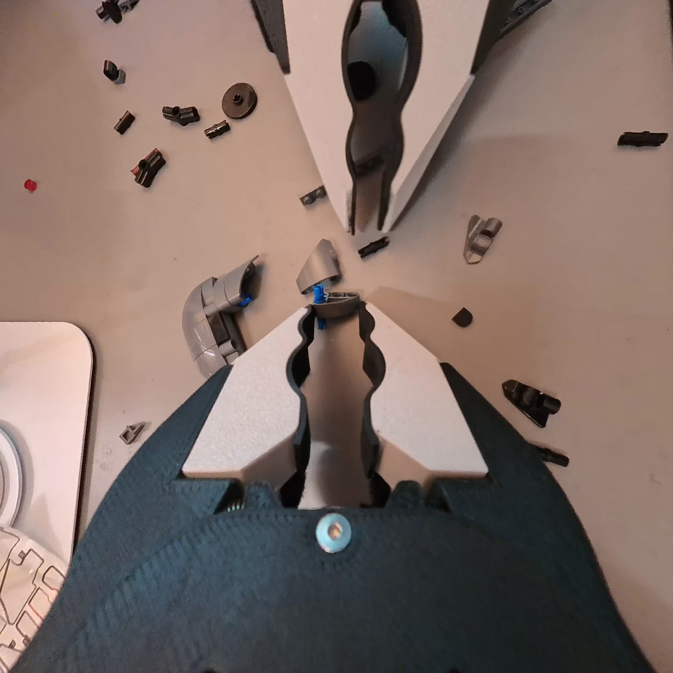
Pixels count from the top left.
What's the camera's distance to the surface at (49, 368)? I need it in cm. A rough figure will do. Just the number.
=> 19
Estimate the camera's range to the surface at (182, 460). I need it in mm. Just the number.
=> 65
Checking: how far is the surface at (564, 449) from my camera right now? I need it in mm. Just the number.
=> 128
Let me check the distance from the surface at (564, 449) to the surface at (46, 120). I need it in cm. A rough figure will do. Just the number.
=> 41
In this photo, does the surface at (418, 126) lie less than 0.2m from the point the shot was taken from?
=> yes
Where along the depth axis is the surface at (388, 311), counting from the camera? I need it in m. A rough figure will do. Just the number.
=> 0.15
